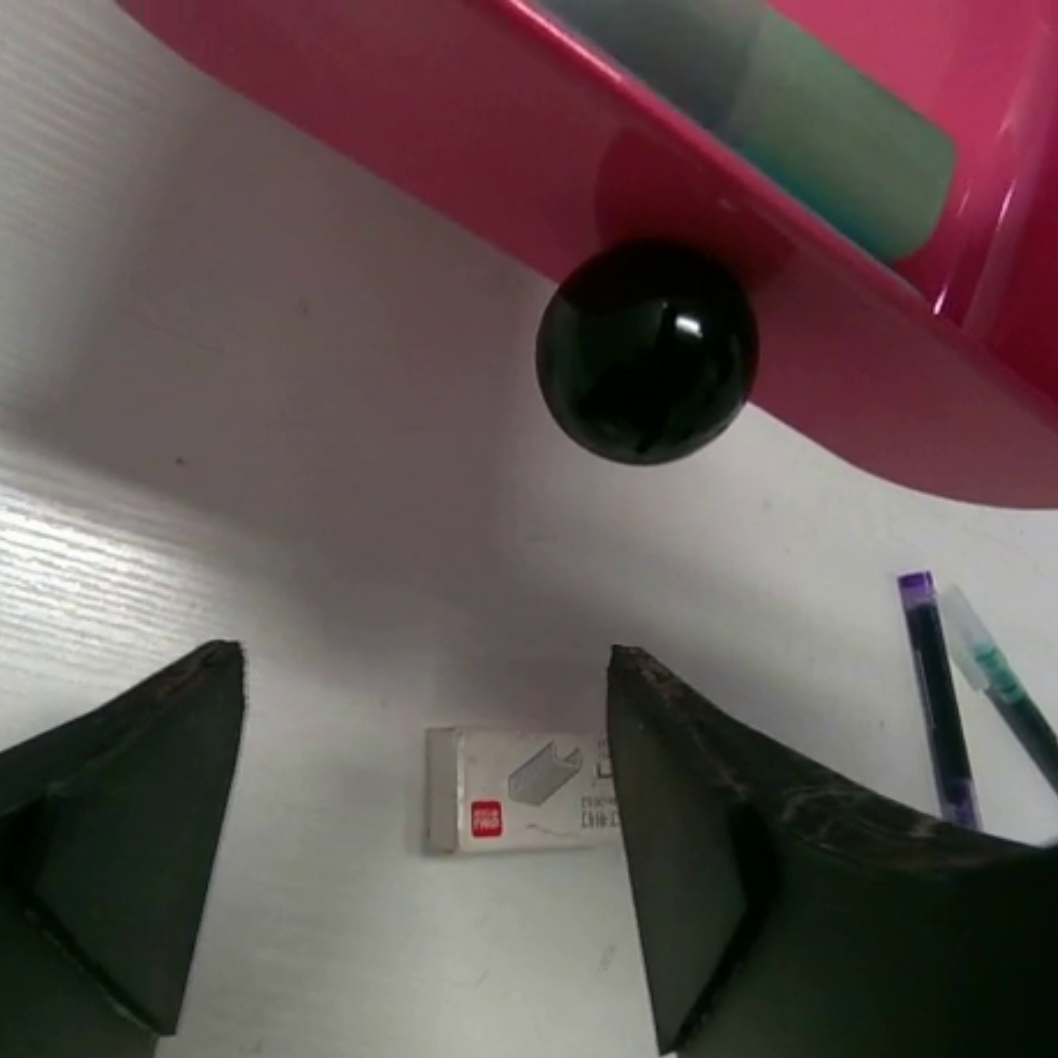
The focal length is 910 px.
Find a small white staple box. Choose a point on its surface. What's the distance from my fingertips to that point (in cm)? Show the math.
Where the fingertips would meet: at (421, 665), depth ~ 14.9 cm
Small white staple box: at (504, 791), depth ~ 22.1 cm
Ahead = object depth - fingertip depth = 22.1 - 14.9 = 7.2 cm
Right of the fingertips ~ 1.8 cm
Down from the fingertips ~ 3.9 cm
Straight-line distance = sqrt(ahead**2 + right**2 + down**2) = sqrt(7.2**2 + 1.8**2 + 3.9**2) = 8.4 cm
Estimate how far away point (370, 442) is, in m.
0.233
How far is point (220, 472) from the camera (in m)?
0.213
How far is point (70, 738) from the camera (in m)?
0.100
